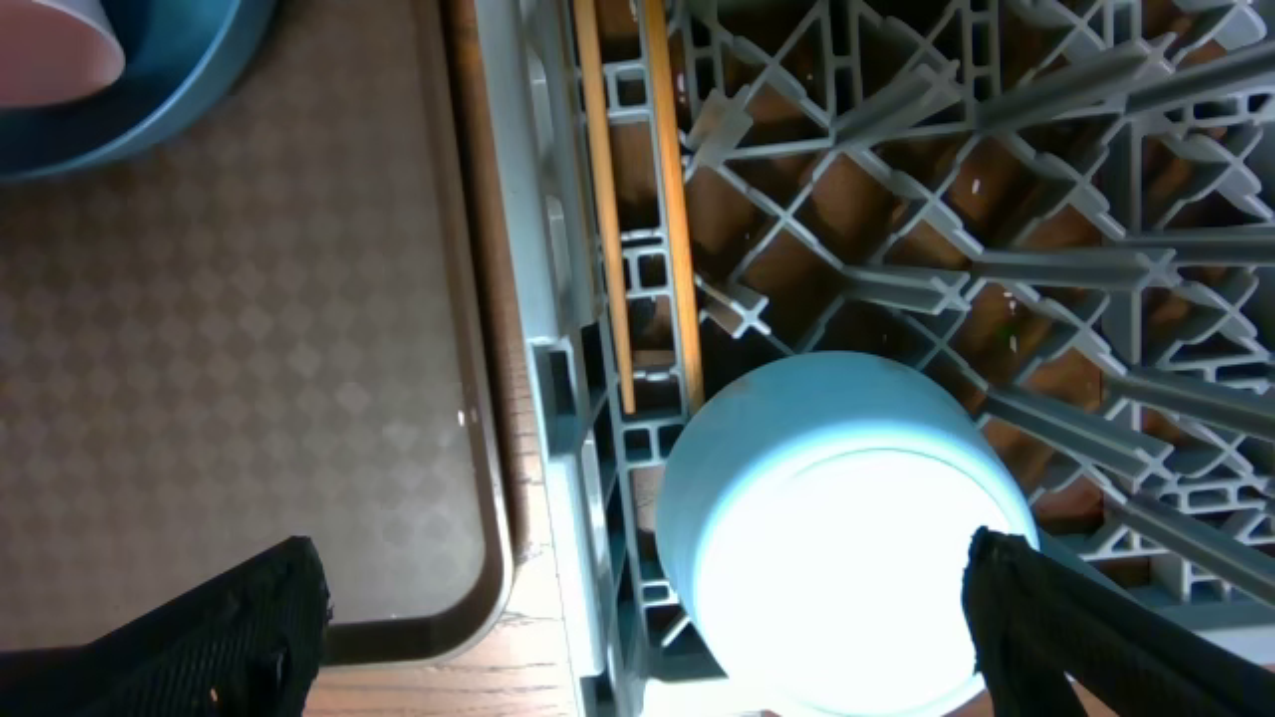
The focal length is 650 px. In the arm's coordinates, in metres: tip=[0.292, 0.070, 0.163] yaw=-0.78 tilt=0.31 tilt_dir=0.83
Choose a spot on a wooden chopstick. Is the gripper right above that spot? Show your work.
Wooden chopstick: pixel (622, 309)
Going straight down, the gripper lands at: (639, 397)
Offset right in the picture ~ -0.006 m
Offset up in the picture ~ 0.035 m
Picture right, in the arm's axes = (cos(yaw), sin(yaw)) = (cos(-0.78), sin(-0.78)) = (0.711, -0.703)
Picture up, in the arm's axes = (-sin(yaw), cos(yaw)) = (0.703, 0.711)
Move = offset right * picture right + offset up * picture up = -0.006 * (0.711, -0.703) + 0.035 * (0.703, 0.711) = (0.020, 0.029) m
Goal = tip + move = (0.292, 0.070) + (0.020, 0.029) = (0.312, 0.099) m
Length of the move = sqrt(0.020**2 + 0.029**2) = 0.035 m
Lined up (within 0.02 m)? 0.035 >= 0.02, so no
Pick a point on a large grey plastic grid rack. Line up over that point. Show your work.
Large grey plastic grid rack: pixel (1122, 80)
Going straight down, the gripper lands at: (639, 397)
Offset right in the picture ~ 0.125 m
Offset up in the picture ~ 0.097 m
Picture right, in the arm's axes = (cos(yaw), sin(yaw)) = (cos(-0.78), sin(-0.78)) = (0.711, -0.703)
Picture up, in the arm's axes = (-sin(yaw), cos(yaw)) = (0.703, 0.711)
Move = offset right * picture right + offset up * picture up = 0.125 * (0.711, -0.703) + 0.097 * (0.703, 0.711) = (0.157, -0.019) m
Goal = tip + move = (0.292, 0.070) + (0.157, -0.019) = (0.449, 0.051) m
Length of the move = sqrt(0.157**2 + (-0.019)**2) = 0.158 m
Lined up before moving (within 0.02 m)? 0.158 >= 0.02, so no
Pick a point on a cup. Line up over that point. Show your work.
Cup: pixel (839, 480)
Going straight down, the gripper lands at: (639, 397)
Offset right in the picture ~ 0.054 m
Offset up in the picture ~ -0.007 m
Picture right, in the arm's axes = (cos(yaw), sin(yaw)) = (cos(-0.78), sin(-0.78)) = (0.711, -0.703)
Picture up, in the arm's axes = (-sin(yaw), cos(yaw)) = (0.703, 0.711)
Move = offset right * picture right + offset up * picture up = 0.054 * (0.711, -0.703) + (-0.007) * (0.703, 0.711) = (0.033, -0.043) m
Goal = tip + move = (0.292, 0.070) + (0.033, -0.043) = (0.325, 0.027) m
Length of the move = sqrt(0.033**2 + (-0.043)**2) = 0.054 m
Lined up before moving (within 0.02 m)? 0.054 >= 0.02, so no
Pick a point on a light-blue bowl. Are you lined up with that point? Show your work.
Light-blue bowl: pixel (188, 38)
Going straight down, the gripper lands at: (639, 397)
Offset right in the picture ~ -0.173 m
Offset up in the picture ~ 0.136 m
Picture right, in the arm's axes = (cos(yaw), sin(yaw)) = (cos(-0.78), sin(-0.78)) = (0.711, -0.703)
Picture up, in the arm's axes = (-sin(yaw), cos(yaw)) = (0.703, 0.711)
Move = offset right * picture right + offset up * picture up = -0.173 * (0.711, -0.703) + 0.136 * (0.703, 0.711) = (-0.027, 0.218) m
Goal = tip + move = (0.292, 0.070) + (-0.027, 0.218) = (0.265, 0.288) m
Length of the move = sqrt((-0.027)**2 + 0.218**2) = 0.220 m
Lined up (within 0.02 m)? 0.220 >= 0.02, so no
